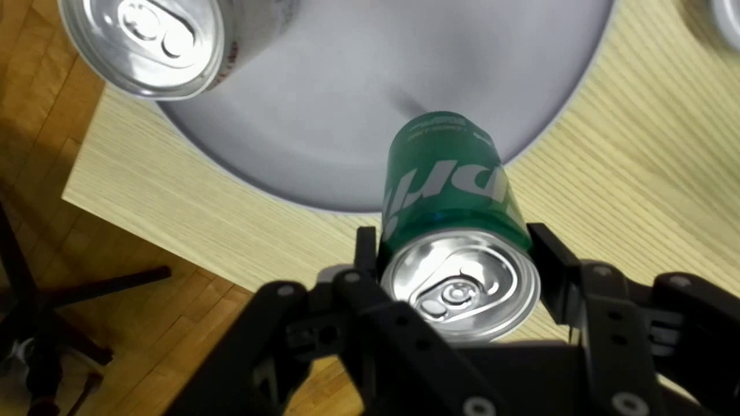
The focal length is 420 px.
Of the spot at pixel (599, 158) and the spot at pixel (501, 175), the one farther from the camera is the spot at pixel (599, 158).
Of the spot at pixel (587, 305) and the spot at pixel (212, 99), the one farther from the camera is the spot at pixel (212, 99).
Of the spot at pixel (133, 387) and the spot at pixel (637, 106), the one farther from the camera is the spot at pixel (133, 387).
The distance separating the spot at pixel (501, 175) and the spot at pixel (587, 305) is roughly 0.078m.
The scene depth at the spot at pixel (284, 54) is 0.243m.
The direct distance between the spot at pixel (133, 387) and the spot at pixel (637, 106) works out to 2.028m.
distance from the spot at pixel (284, 54) to the spot at pixel (212, 99) is roughly 0.052m
